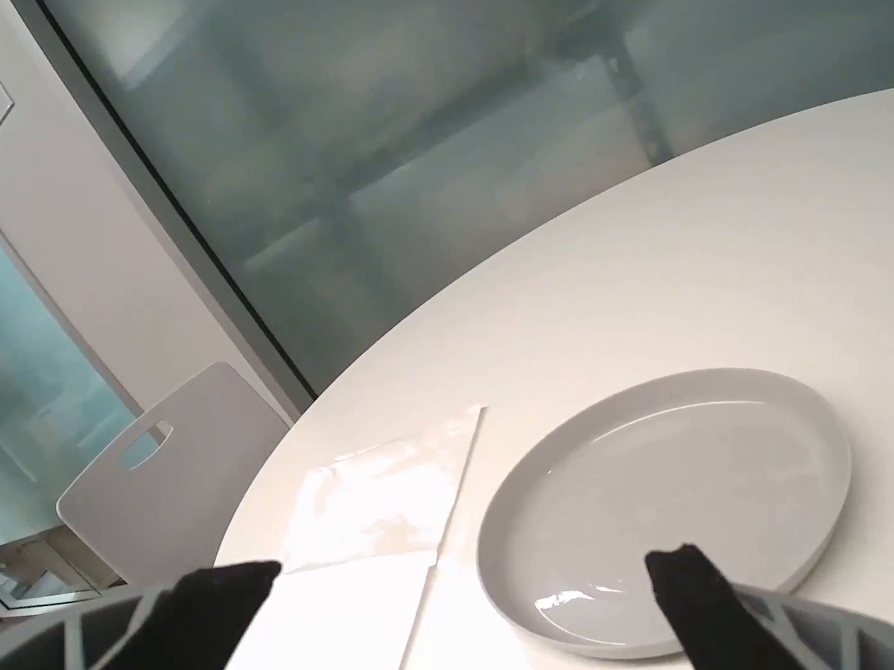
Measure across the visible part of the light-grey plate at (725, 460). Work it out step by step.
Real size ≈ 18.1 cm
Edge pixels: (494, 604), (837, 418)
Size in pixels = √((837 - 494)² + (604 - 418)²) = 390 px
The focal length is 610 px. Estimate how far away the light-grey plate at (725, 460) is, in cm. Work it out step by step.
Depth = focal length × real size / size in pixels = 610 × 18.1 / 390 = 28.3 cm
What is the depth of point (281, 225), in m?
1.237
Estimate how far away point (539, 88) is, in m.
0.945
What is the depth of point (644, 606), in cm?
25.5
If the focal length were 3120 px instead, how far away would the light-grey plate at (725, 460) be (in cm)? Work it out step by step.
Depth = focal length × real size / size in pixels = 3120 × 18.1 / 390 = 144.8 cm
